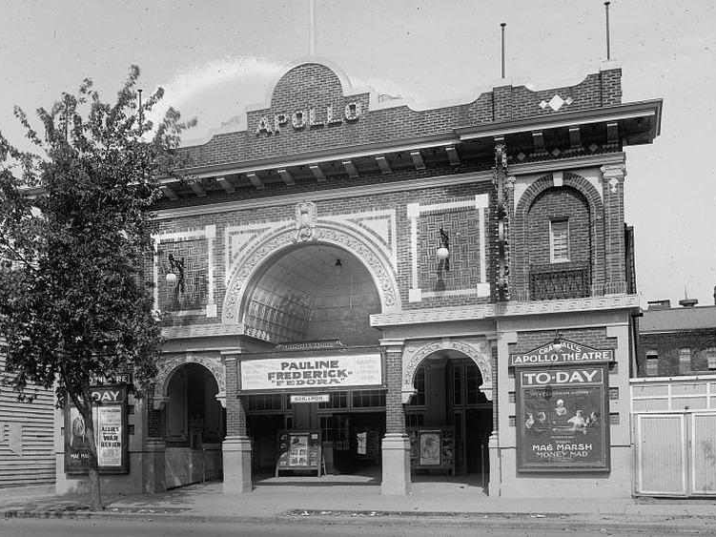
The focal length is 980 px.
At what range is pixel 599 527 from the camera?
17.4 meters

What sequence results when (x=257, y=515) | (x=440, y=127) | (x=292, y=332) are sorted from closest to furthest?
(x=257, y=515)
(x=440, y=127)
(x=292, y=332)

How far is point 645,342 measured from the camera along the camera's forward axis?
200 feet

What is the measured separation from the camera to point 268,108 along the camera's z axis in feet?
86.1

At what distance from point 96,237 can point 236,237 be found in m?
5.92

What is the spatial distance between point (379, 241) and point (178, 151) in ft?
20.8

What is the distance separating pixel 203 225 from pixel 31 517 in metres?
8.86

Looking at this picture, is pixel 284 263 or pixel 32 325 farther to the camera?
pixel 284 263

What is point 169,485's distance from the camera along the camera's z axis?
27.7 m

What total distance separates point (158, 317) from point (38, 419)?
42.6 feet

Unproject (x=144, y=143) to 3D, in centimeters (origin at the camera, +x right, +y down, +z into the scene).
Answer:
(-470, -275, 2149)

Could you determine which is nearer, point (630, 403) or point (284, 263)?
point (630, 403)

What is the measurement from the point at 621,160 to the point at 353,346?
8.03 m

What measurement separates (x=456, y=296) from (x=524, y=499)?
16.7 ft

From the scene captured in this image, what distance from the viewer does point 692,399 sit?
71.3 ft

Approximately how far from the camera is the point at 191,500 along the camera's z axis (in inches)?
948

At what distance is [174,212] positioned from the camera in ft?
88.9

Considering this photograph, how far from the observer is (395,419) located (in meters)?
24.4

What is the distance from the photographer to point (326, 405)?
100 ft

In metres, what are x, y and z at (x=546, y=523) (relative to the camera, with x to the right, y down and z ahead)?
(3.49, 4.71, 18.12)

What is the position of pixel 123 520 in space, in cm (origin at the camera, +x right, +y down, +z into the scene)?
(-497, 533, 2069)

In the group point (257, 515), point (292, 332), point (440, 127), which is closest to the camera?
point (257, 515)
